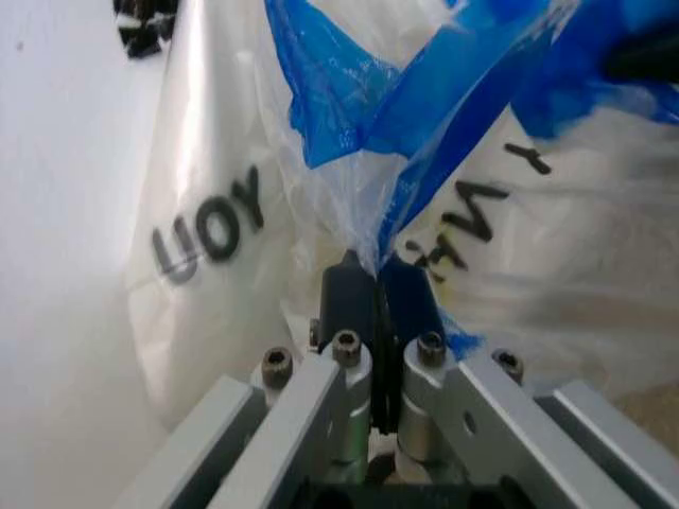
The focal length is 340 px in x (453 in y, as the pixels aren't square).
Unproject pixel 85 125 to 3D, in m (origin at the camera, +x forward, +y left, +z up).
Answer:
(0.197, 0.146, 0.059)

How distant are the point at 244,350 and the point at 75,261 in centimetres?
11.6

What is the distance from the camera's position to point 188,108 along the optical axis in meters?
0.20

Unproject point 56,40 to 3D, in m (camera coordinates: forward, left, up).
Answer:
(0.179, 0.147, 0.086)

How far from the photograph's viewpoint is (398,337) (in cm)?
9.4

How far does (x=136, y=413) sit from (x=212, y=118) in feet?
0.65

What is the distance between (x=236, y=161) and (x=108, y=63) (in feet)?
0.26

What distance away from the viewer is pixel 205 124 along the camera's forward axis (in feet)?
0.67

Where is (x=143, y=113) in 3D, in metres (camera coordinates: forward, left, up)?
(0.208, 0.118, 0.067)

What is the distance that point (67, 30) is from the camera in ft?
0.59

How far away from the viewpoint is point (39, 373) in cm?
23.4

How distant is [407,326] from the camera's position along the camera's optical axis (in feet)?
0.32

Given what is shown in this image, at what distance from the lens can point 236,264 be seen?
227 millimetres

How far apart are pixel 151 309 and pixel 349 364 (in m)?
0.18

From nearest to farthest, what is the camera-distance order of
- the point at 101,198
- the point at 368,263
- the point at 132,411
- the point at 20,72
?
the point at 368,263
the point at 20,72
the point at 101,198
the point at 132,411

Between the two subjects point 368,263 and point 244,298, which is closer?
point 368,263

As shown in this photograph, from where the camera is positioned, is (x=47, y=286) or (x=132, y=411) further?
(x=132, y=411)

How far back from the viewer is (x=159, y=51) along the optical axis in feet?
0.65

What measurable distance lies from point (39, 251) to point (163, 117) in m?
0.10

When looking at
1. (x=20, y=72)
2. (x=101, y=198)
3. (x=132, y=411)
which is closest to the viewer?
(x=20, y=72)

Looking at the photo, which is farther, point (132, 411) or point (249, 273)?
point (132, 411)

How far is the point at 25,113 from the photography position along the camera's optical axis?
0.601ft
